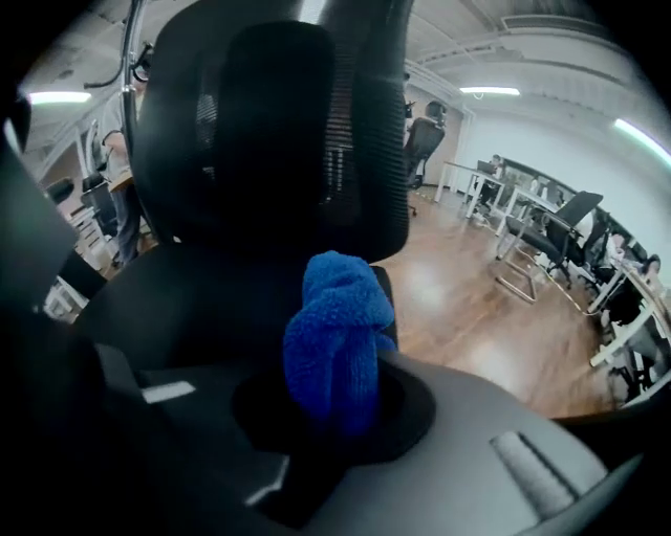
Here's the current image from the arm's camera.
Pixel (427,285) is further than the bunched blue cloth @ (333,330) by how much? The extra depth of pixel (427,285) over the bunched blue cloth @ (333,330) is 94.6 cm.
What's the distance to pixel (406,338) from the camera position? The camera's distance to pixel (406,338) comes out to 72.8 cm.
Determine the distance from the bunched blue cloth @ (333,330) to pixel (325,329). distance from the bunched blue cloth @ (333,330) to pixel (325,329) is roughly 0.4 cm
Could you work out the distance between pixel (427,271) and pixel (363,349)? Pixel (427,271) and pixel (363,349) are 125.3 cm apart.
